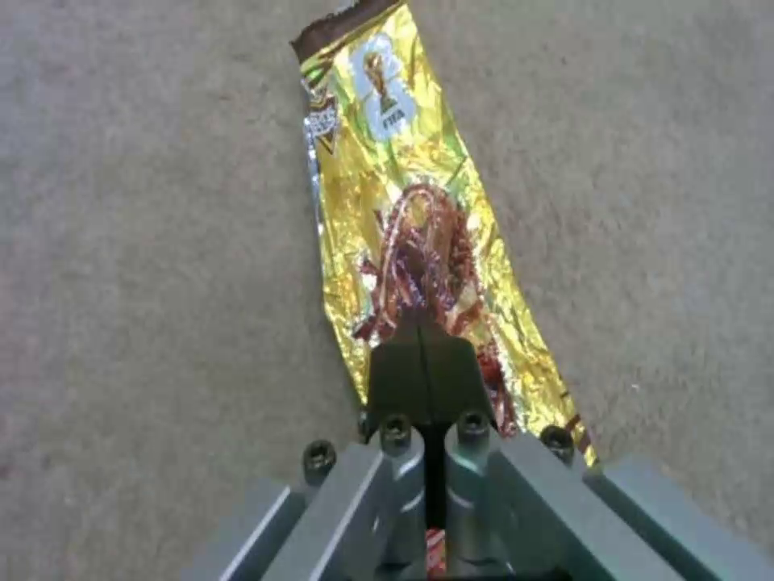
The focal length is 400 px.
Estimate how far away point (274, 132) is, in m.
0.16
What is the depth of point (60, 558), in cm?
10.2
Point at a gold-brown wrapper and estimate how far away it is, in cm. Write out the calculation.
Position in the image: (406, 224)
Edge pixels: (323, 296), (496, 224)
Apparent span = √((496 − 323)² + (296 − 224)²) = 187 px
Physical span ≈ 7.0 cm
Distance = focal length × physical span / apparent span = 400 × 7.0 / 187 = 15.0 cm
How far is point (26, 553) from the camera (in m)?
0.10
